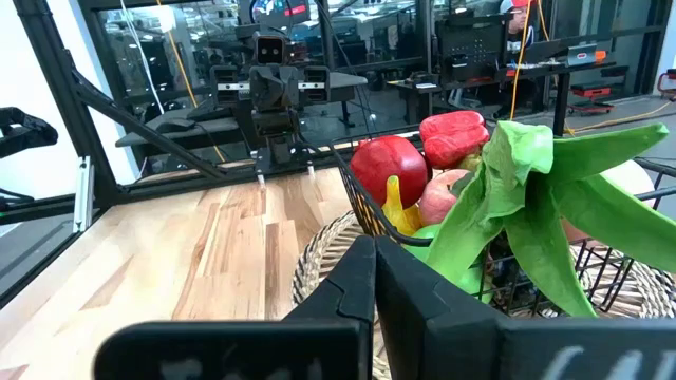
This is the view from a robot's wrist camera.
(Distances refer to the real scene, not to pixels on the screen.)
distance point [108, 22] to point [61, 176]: 1.522m
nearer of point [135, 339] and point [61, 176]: point [135, 339]
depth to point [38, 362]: 0.320m
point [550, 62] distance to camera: 2.484m
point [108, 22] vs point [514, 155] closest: point [514, 155]
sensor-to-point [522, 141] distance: 0.145m
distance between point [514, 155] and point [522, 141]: 0.012m
